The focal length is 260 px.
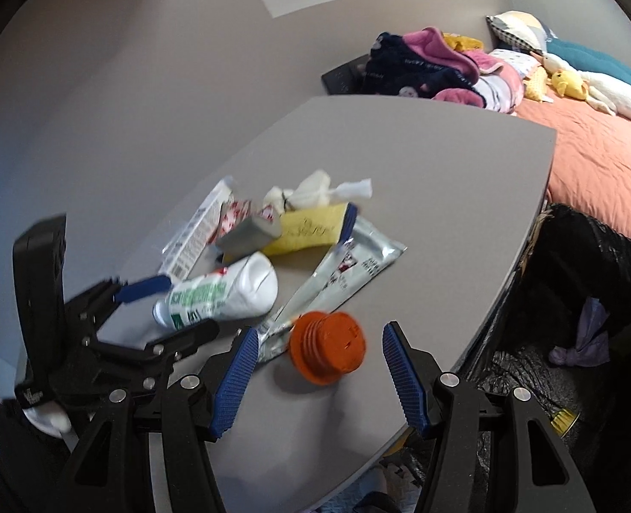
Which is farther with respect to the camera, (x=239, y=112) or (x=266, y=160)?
(x=239, y=112)

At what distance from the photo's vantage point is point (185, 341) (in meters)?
0.149

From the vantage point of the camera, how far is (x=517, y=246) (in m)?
0.152

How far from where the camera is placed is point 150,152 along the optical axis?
1.226 feet

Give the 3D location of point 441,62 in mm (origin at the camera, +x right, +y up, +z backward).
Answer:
(257, 406, -385)

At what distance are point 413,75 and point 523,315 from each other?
19.89 inches

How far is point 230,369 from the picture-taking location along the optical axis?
0.279 feet

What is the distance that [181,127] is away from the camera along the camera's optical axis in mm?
389

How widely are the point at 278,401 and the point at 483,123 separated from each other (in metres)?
0.365

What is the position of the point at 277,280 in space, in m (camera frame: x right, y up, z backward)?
(-0.033, -0.020, -0.227)

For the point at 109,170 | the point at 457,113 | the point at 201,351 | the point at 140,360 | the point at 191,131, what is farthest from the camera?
the point at 191,131

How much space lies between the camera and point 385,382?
142 millimetres

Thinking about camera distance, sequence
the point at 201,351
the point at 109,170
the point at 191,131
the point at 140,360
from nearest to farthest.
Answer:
the point at 140,360
the point at 201,351
the point at 109,170
the point at 191,131

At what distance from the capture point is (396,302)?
0.171 meters

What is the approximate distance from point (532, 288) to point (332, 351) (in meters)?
0.395

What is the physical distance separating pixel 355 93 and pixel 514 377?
700 millimetres

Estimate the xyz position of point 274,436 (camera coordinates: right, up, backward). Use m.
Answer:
(-0.028, -0.120, -0.145)

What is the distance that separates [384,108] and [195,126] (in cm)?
33.3

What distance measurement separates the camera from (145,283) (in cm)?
20.8

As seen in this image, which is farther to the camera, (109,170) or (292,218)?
(109,170)

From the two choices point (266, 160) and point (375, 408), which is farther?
point (266, 160)

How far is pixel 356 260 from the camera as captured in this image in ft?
0.617

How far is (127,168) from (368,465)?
0.519 m
